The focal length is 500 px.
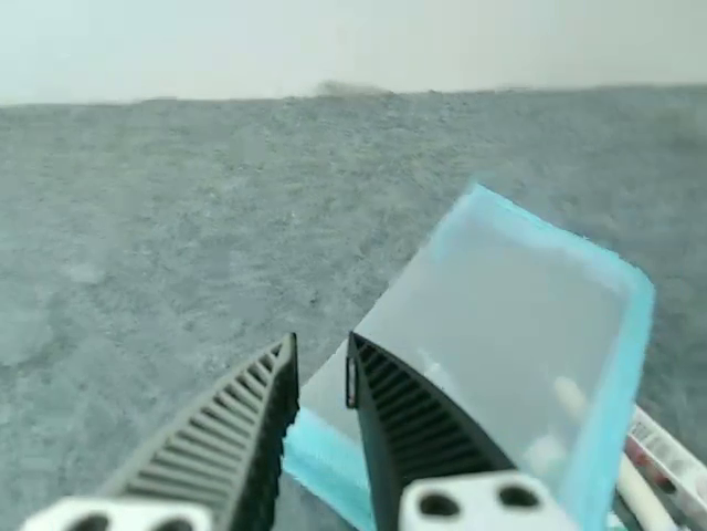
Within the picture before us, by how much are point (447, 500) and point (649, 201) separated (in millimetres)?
283

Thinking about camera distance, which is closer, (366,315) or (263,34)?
(366,315)

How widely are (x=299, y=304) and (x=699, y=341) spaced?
0.642ft

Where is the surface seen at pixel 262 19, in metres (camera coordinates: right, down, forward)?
(-0.067, -0.189, 0.379)

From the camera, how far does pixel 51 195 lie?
0.313m

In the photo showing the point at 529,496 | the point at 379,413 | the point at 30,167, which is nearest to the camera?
the point at 529,496

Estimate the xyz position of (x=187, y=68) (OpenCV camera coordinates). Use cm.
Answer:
(-12.8, -15.6, 38.9)

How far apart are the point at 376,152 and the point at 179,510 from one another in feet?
0.939

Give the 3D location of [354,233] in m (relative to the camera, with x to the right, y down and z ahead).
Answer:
(0.001, -0.020, 0.288)

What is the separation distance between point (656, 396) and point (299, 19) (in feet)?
1.128

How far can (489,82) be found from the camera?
40.0 cm

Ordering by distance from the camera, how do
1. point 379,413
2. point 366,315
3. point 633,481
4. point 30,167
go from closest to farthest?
point 379,413 < point 633,481 < point 366,315 < point 30,167

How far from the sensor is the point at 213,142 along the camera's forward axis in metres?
0.342

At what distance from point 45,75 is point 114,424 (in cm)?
29.2

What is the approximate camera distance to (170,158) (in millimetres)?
332

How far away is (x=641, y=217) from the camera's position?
11.31 inches

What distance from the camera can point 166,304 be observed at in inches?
10.35

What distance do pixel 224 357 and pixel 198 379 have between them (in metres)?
0.016

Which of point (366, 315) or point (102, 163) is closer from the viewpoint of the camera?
point (366, 315)

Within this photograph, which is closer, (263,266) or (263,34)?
(263,266)

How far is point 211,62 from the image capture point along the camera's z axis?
0.389 metres

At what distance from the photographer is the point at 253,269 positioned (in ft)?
0.903

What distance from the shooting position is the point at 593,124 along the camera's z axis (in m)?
0.338
